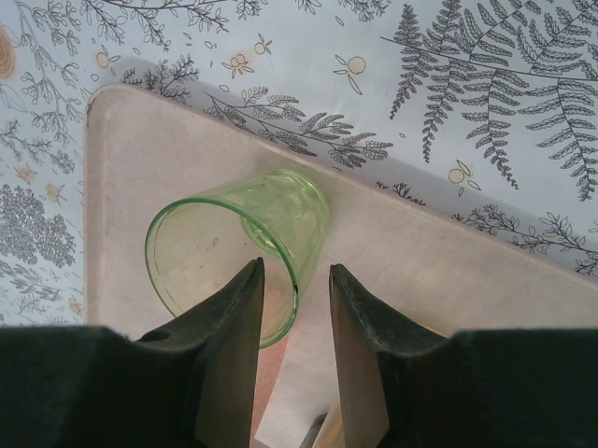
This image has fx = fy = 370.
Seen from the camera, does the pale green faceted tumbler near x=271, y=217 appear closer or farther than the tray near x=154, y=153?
Closer

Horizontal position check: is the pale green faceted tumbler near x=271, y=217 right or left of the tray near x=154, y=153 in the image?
Right

